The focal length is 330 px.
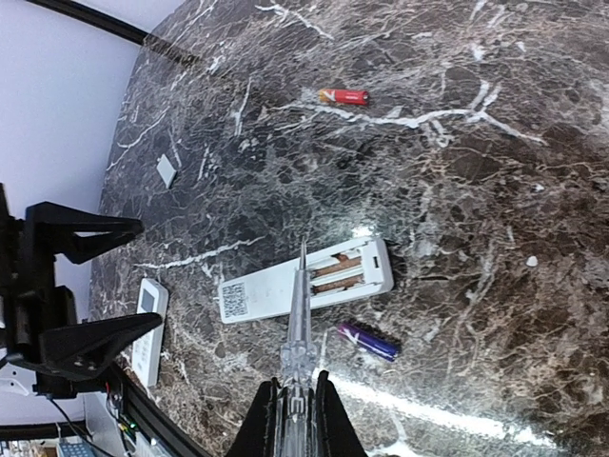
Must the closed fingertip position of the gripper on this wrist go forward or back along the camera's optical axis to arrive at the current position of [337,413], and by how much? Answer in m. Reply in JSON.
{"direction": "back", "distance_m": 0.024}

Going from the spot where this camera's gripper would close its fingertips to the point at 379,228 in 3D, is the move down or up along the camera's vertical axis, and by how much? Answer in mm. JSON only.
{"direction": "up", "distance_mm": 52}

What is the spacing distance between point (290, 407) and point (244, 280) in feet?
0.593

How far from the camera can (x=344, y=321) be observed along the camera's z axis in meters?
0.214

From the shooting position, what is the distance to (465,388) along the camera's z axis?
0.154 metres

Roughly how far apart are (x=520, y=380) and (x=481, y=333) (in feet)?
0.119

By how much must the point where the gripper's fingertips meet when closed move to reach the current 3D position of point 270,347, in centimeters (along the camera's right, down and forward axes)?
(-2.0, 4.5, 15.9)

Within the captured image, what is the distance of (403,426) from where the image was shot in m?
0.172

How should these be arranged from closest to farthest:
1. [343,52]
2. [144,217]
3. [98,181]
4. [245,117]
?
[343,52] → [245,117] → [144,217] → [98,181]

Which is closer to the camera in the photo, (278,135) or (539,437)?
(539,437)

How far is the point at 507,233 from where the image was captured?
154mm

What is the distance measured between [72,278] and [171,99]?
0.468m

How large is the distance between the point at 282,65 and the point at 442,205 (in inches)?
8.29

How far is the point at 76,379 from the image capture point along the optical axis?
0.169 meters

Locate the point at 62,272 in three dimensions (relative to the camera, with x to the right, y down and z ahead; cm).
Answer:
(-51.8, 9.7, 59.3)

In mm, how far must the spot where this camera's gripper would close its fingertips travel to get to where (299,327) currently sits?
23

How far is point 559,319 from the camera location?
12.8 centimetres

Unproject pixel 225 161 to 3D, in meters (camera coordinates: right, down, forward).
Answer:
(-0.072, -0.070, 0.327)

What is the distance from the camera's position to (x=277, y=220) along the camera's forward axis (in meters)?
0.268

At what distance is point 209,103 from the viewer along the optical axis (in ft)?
1.213

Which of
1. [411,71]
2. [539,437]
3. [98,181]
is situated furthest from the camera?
[98,181]

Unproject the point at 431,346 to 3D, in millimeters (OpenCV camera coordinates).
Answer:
(80, 69, 173)

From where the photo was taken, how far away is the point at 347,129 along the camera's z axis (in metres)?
0.234

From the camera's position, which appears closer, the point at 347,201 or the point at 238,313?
the point at 347,201

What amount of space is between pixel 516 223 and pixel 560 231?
27 millimetres

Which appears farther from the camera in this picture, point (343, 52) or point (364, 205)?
point (343, 52)

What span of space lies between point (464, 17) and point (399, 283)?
0.194 metres
